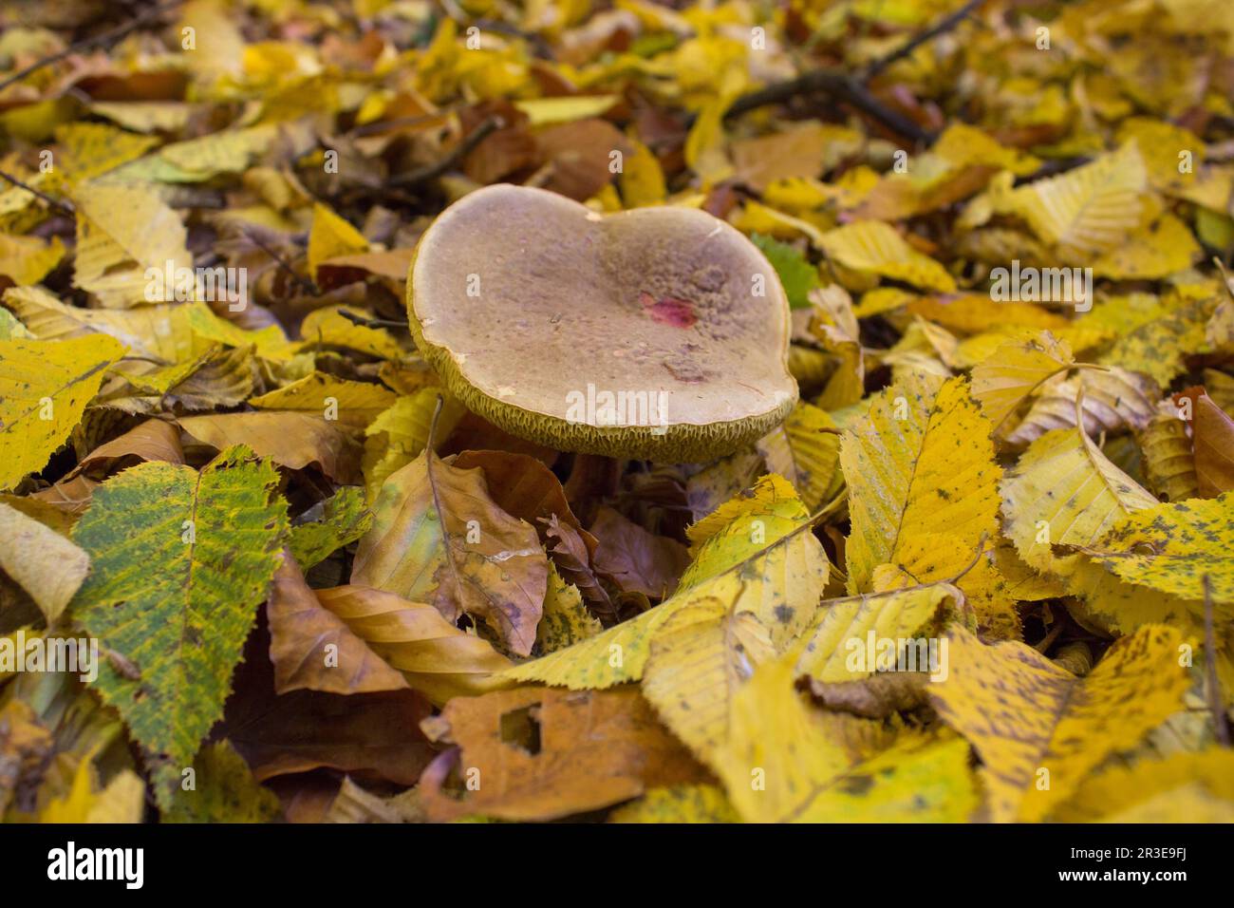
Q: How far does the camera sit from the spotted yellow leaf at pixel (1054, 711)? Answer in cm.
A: about 18.2 cm
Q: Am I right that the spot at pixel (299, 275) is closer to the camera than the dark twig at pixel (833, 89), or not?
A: yep
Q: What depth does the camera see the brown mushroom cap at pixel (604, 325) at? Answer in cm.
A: about 24.1 cm
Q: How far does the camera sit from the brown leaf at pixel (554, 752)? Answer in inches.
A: about 7.1 in
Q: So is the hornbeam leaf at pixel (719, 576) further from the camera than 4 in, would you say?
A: yep
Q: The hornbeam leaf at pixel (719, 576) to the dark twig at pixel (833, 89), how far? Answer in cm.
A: about 27.9 cm
